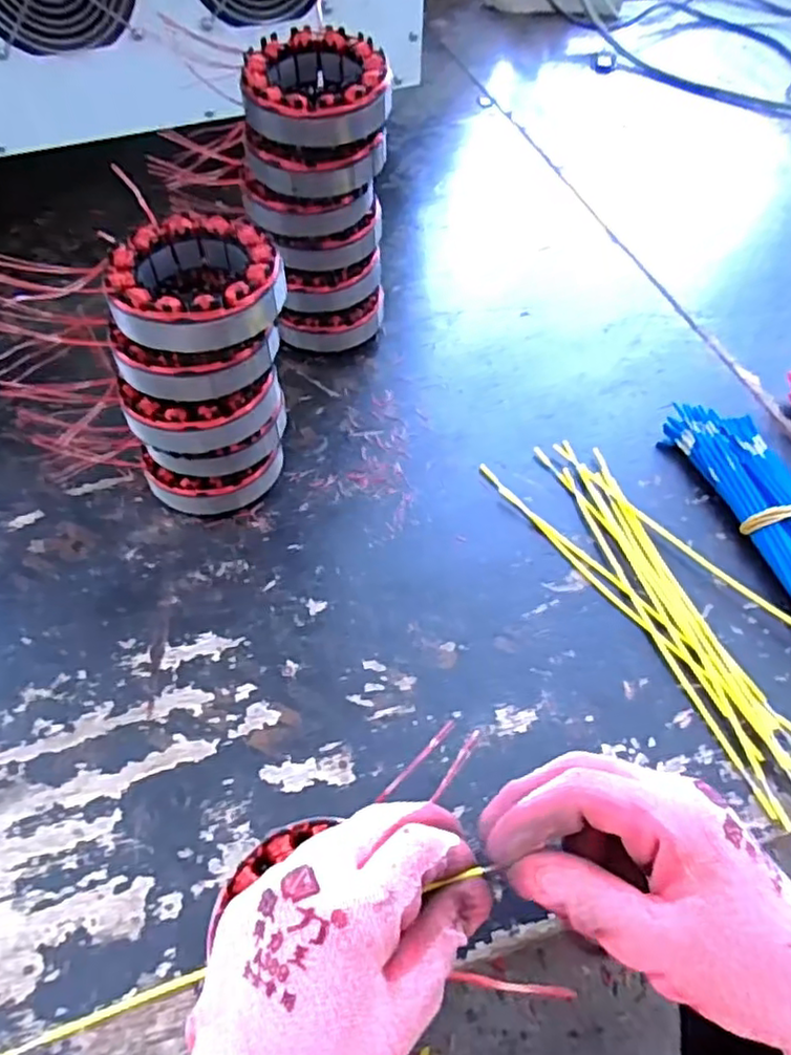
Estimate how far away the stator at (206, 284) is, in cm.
35.2
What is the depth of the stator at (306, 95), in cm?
41.2
